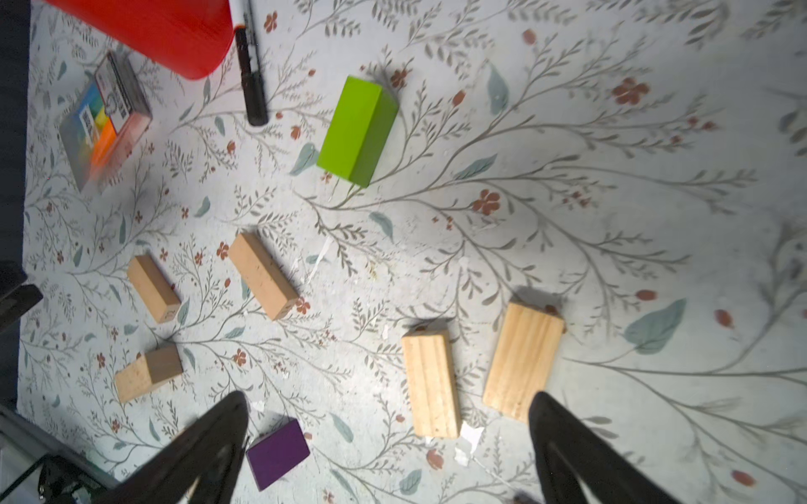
Question: Give the distance from the end effector fingertips to the pale wood block near (531, 329).
A: 0.063 m
B: 0.104 m
C: 0.170 m
Answer: B

Question: Give the distance from the end effector fingertips to the purple block near (278, 450).
A: 0.117 m
B: 0.190 m
Answer: B

Question: Give the distance from the end effector fingertips to the green block near (365, 112).
A: 0.160 m
B: 0.315 m
Answer: A

